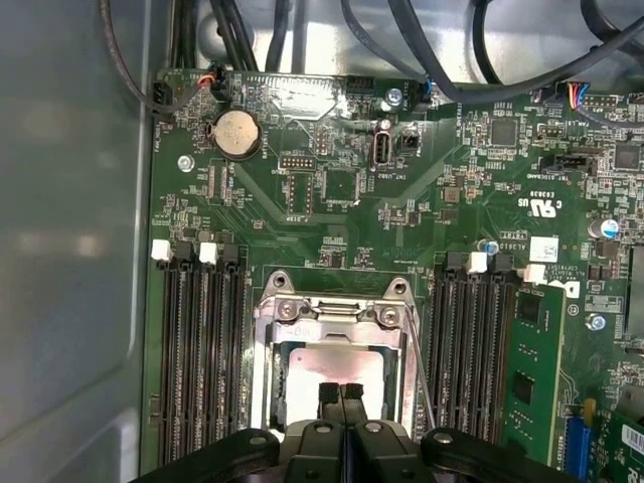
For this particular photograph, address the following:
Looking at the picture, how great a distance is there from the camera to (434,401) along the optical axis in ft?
0.61

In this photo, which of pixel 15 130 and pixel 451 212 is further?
pixel 451 212

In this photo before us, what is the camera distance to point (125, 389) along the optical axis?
177 mm

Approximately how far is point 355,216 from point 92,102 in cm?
11.3

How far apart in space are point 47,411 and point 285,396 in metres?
0.09

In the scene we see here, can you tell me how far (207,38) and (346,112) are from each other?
8.2 centimetres

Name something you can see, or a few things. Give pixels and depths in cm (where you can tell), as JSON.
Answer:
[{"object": "green motherboard", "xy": [342, 192], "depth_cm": 18.5}, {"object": "thin wire locking lever", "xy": [420, 367]}, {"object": "silver cpu cover", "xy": [270, 347], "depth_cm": 18.4}]

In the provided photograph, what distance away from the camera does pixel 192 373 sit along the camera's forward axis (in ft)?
0.61

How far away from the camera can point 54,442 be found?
13.2 centimetres

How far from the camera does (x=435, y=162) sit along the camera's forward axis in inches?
7.25

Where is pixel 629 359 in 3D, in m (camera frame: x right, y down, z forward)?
(0.145, 0.053, 0.185)

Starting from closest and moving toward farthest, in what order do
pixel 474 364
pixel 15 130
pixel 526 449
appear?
pixel 15 130 < pixel 526 449 < pixel 474 364

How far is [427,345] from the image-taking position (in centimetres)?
18.5

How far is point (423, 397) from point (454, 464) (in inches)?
3.46

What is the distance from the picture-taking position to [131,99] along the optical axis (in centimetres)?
16.8

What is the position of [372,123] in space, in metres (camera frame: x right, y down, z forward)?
(0.025, -0.057, 0.184)

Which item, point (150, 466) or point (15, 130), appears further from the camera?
point (150, 466)

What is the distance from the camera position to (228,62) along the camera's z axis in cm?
19.8
